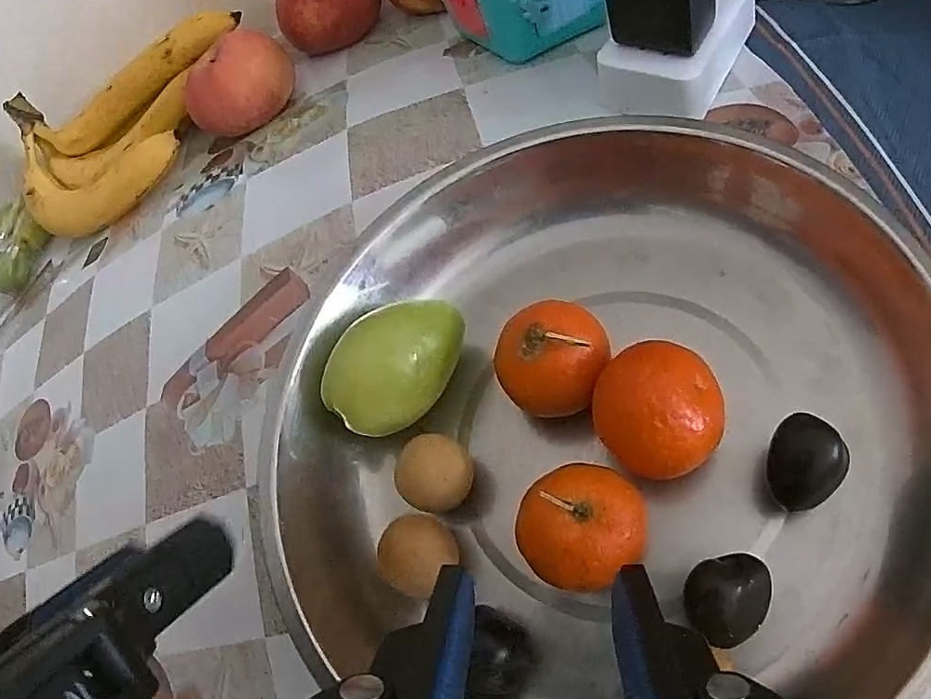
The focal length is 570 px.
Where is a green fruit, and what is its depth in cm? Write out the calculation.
Position in the image: (392, 361)
Endpoints: (340, 417), (452, 305)
Apparent size = √((452 − 340)² + (417 − 305)²) = 158 px
Actual size ≈ 5.3 cm
Depth = focal length × actual size / apparent size = 570 × 5.3 / 158 = 19.1 cm
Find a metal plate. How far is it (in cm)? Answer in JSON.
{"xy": [708, 239], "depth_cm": 20.0}
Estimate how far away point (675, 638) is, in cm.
9.1
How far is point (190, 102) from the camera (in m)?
0.26
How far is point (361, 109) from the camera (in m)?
0.27
